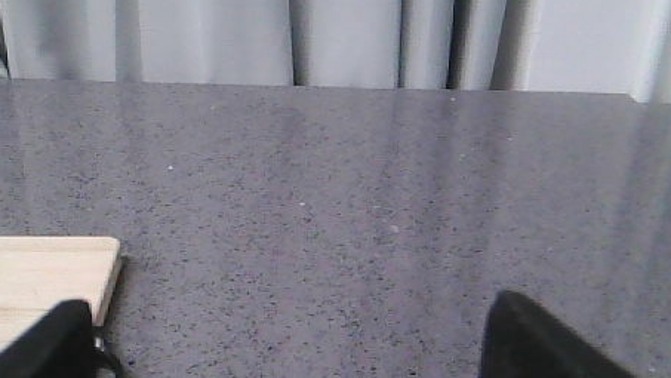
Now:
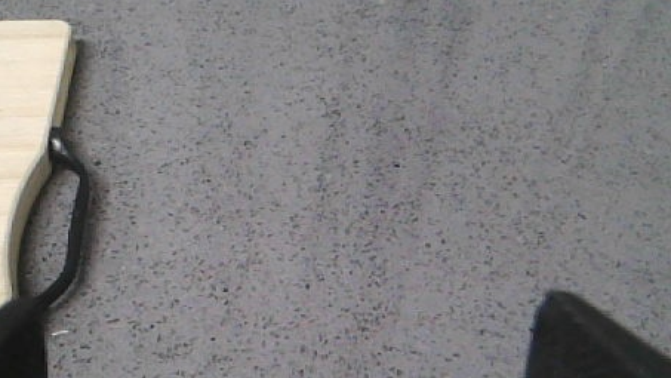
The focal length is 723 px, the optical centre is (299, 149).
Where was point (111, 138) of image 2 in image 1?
[146, 340]
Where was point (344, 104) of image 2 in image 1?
[362, 317]
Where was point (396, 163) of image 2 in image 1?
[412, 371]
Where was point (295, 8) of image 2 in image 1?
[318, 234]
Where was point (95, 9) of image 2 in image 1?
[141, 231]
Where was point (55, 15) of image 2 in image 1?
[105, 234]
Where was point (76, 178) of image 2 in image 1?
[111, 375]
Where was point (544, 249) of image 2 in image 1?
out of view
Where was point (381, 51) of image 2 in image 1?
[396, 272]
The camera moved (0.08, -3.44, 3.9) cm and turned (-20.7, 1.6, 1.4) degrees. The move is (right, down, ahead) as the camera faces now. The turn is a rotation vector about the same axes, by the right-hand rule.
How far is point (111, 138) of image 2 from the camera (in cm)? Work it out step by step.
Match in image 1: (146, 340)
Lens distortion: small
Corrected for the turn = (146, 340) rotated by (20.7, -1.6, -1.4) degrees = (131, 78)
Shift in y = 78 - 138 = -60 px
Pixels from centre = 78 - 149 = -71 px
Depth = (focal length * move down - pixels from centre * move ahead) / shift = (723 * (-3.44) - (-71) * 3.9) / (-60) = (-2487.12 - (-276.9)) / (-60) = -2210.22 / (-60) = 36.8 cm
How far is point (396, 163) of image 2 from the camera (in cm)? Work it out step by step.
Match in image 1: (412, 371)
Lens distortion: small
Corrected for the turn = (412, 371) rotated by (20.7, -1.6, -1.4) degrees = (389, 100)
Shift in y = 100 - 163 = -63 px
Pixels from centre = 100 - 149 = -49 px
Depth = (focal length * move down - pixels from centre * move ahead) / shift = (723 * (-3.44) - (-49) * 3.9) / (-63) = (-2487.12 - (-191.1)) / (-63) = -2296.02 / (-63) = 36.4 cm
